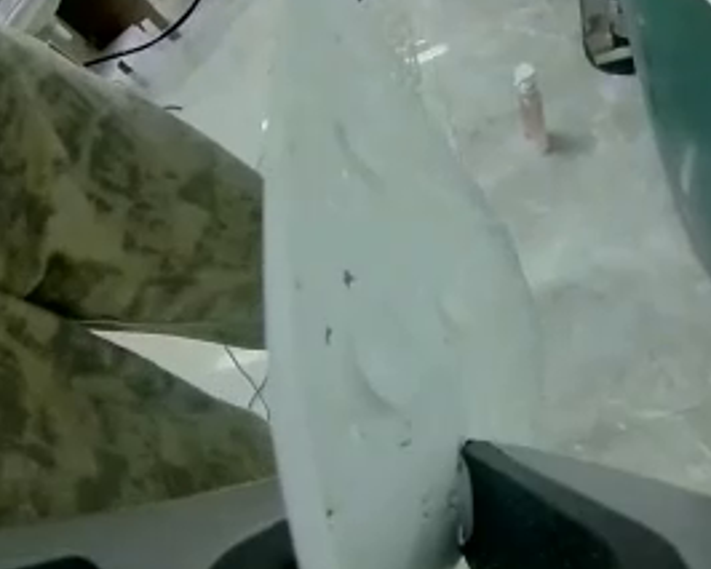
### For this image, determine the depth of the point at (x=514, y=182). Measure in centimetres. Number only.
85.3

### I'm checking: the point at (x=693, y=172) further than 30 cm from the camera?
yes

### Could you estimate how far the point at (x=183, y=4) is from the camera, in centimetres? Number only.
195.4

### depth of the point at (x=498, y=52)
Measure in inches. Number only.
37.9

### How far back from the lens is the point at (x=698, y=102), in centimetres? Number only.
34.8

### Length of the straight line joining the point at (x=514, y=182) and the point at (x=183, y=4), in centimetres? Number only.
218.4

